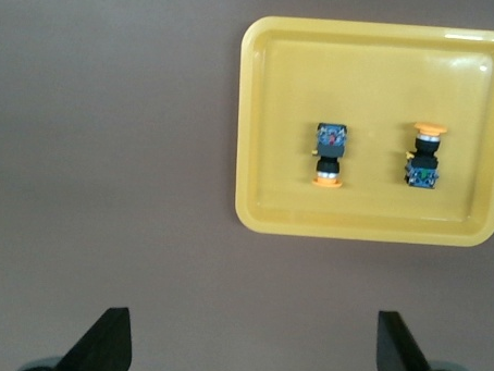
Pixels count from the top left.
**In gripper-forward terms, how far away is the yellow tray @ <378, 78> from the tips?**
approx. 37 cm

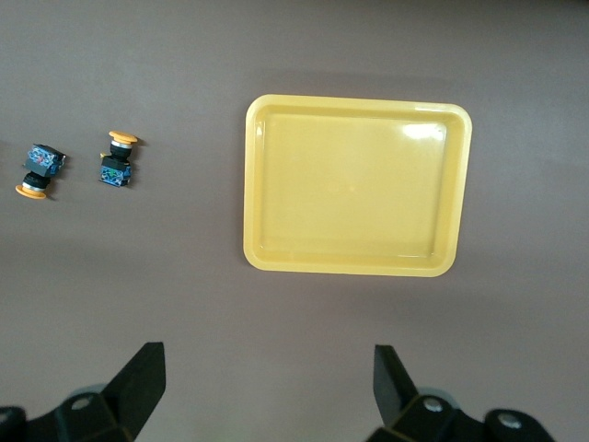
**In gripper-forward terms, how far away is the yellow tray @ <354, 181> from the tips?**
approx. 41 cm

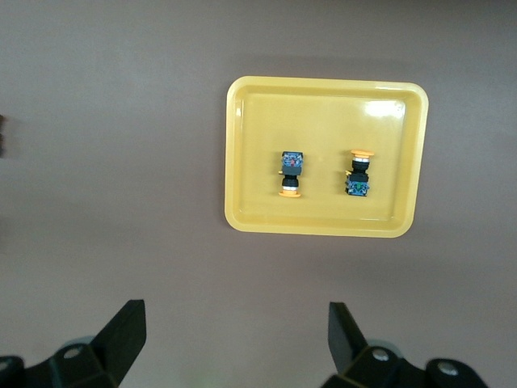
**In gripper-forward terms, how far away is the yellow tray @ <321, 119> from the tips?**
approx. 40 cm

